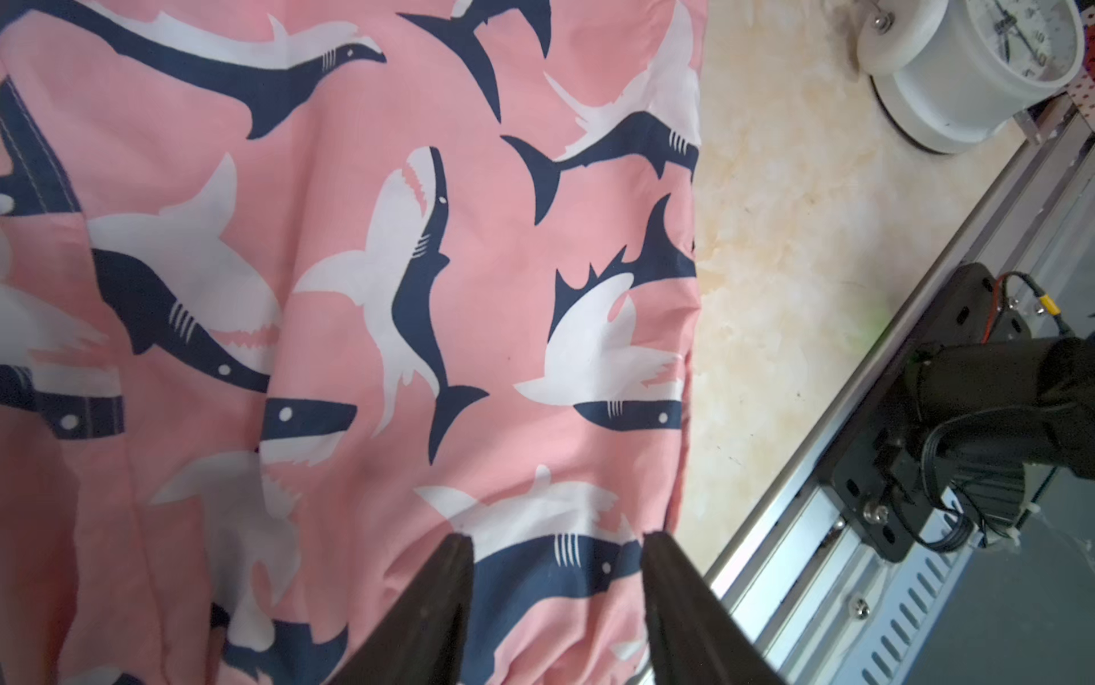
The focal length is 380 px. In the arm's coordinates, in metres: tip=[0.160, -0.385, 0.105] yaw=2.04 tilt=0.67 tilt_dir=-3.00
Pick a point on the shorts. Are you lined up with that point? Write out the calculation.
Shorts: at (356, 297)
Spot straight below the gripper: (503, 484)
Gap right in the picture ≈ -0.068 m
Gap up in the picture ≈ 0.080 m
Picture right, in the arm's axes = (cos(yaw), sin(yaw)) = (cos(2.04), sin(2.04)) = (-0.452, 0.892)
Picture up, in the arm's axes = (-sin(yaw), cos(yaw)) = (-0.892, -0.452)
Move = gap right * picture right + gap up * picture up = -0.068 * (-0.452, 0.892) + 0.080 * (-0.892, -0.452) = (-0.041, -0.097) m
Target = tip + move = (0.160, -0.385) + (-0.041, -0.097) = (0.119, -0.482) m
Distance to move = sqrt((-0.041)^2 + (-0.097)^2) = 0.105 m
Lined up (within 0.02 m)? 0.105 >= 0.02, so no
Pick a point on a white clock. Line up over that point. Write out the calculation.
White clock: at (972, 64)
Spot straight below the gripper: (503, 484)
Gap right in the picture ≈ 0.284 m
Gap up in the picture ≈ 0.231 m
Picture right, in the arm's axes = (cos(yaw), sin(yaw)) = (cos(2.04), sin(2.04)) = (-0.452, 0.892)
Picture up, in the arm's axes = (-sin(yaw), cos(yaw)) = (-0.892, -0.452)
Move = gap right * picture right + gap up * picture up = 0.284 * (-0.452, 0.892) + 0.231 * (-0.892, -0.452) = (-0.334, 0.149) m
Target = tip + move = (0.160, -0.385) + (-0.334, 0.149) = (-0.174, -0.236) m
Distance to move = sqrt((-0.334)^2 + 0.149^2) = 0.366 m
Already lined up (within 0.02 m)? 0.366 >= 0.02, so no
